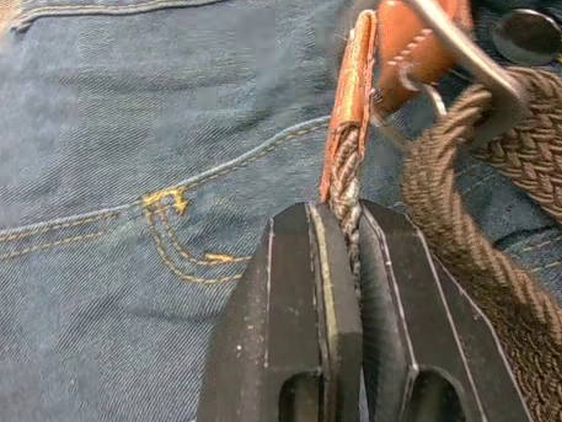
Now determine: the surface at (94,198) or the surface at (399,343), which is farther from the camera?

the surface at (94,198)

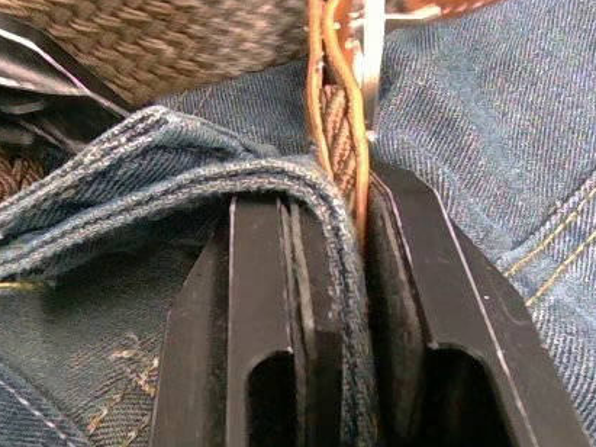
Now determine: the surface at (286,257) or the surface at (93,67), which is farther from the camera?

the surface at (93,67)

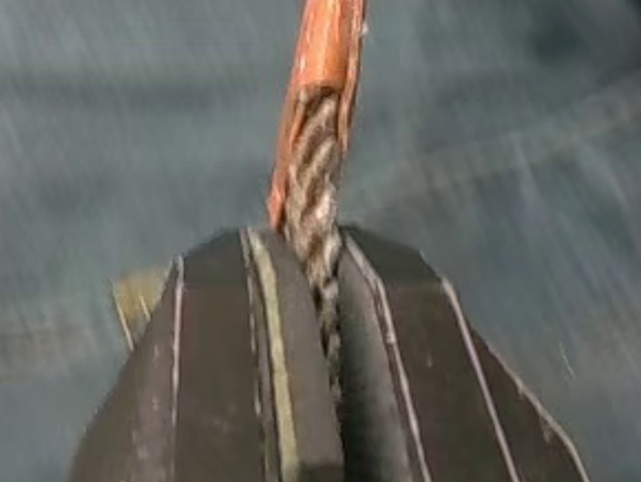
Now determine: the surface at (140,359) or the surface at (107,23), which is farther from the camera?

the surface at (107,23)

